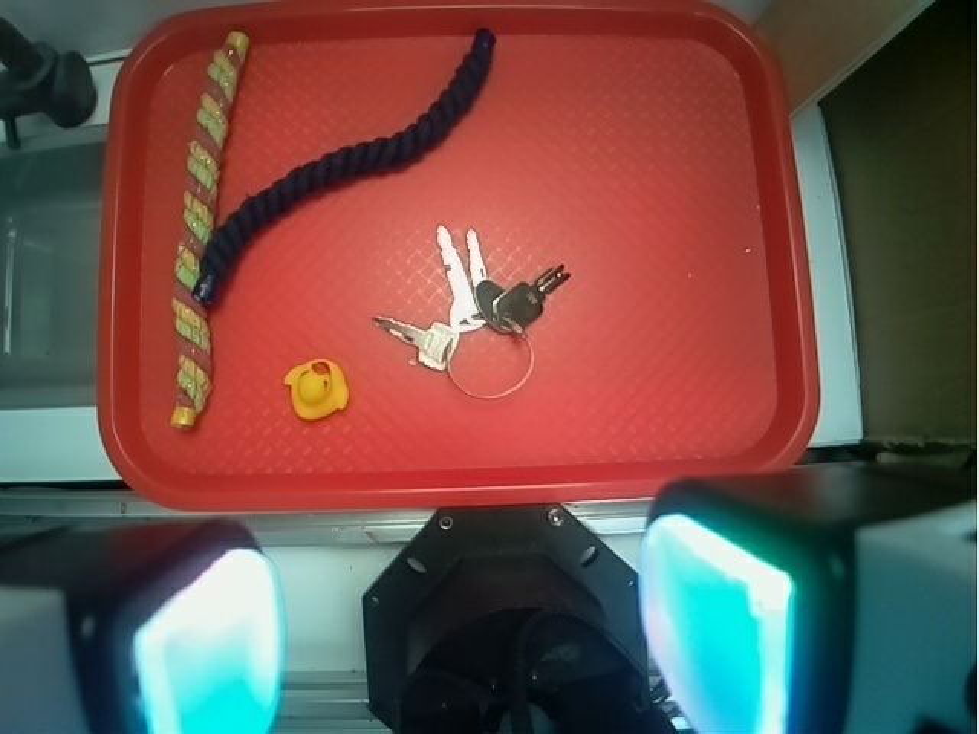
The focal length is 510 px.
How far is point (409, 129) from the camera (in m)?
0.280
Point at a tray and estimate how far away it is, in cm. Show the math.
Position in the image: (673, 230)
Edges: (103, 259), (805, 245)
Apparent span = √((805 − 103)² + (259 − 245)²) = 702 px
Real span ≈ 40.5 cm
Depth = focal length × real span ÷ apparent span = 510 × 40.5 ÷ 702 = 29.4 cm
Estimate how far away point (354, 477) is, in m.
0.278
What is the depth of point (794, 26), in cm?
27.3
